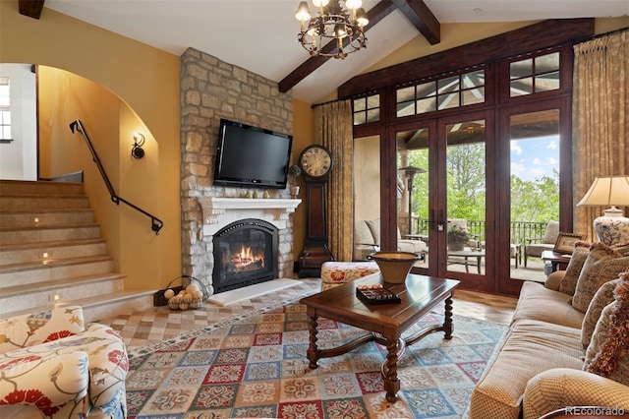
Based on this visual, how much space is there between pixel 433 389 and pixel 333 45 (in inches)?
153

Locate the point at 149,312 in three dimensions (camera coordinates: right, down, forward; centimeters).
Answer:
(-175, 109, 334)

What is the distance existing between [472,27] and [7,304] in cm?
594

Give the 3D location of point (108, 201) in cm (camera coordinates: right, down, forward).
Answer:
(-252, -10, 383)

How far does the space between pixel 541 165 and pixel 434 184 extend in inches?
48.6

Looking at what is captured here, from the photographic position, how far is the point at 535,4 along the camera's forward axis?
336cm

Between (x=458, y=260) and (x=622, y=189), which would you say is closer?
(x=622, y=189)

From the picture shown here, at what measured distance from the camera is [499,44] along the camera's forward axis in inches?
153

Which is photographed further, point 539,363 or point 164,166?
point 164,166

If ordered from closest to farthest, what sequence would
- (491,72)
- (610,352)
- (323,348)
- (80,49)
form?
(610,352), (323,348), (80,49), (491,72)

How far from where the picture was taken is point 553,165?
3646mm

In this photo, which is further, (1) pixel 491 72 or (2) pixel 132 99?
(1) pixel 491 72

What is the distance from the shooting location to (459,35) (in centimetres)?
420

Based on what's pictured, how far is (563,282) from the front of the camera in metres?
2.41

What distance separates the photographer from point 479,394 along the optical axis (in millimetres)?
1196

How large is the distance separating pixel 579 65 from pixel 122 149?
515 centimetres

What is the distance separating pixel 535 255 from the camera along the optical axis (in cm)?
382

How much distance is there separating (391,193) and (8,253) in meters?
4.69

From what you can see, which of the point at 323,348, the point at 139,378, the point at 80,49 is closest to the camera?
the point at 139,378

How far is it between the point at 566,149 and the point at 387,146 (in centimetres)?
221

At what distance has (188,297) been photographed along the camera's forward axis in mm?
3412

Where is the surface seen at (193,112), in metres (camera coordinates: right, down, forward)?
(-1.44, -1.15, 3.71)

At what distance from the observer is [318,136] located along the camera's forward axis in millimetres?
5609
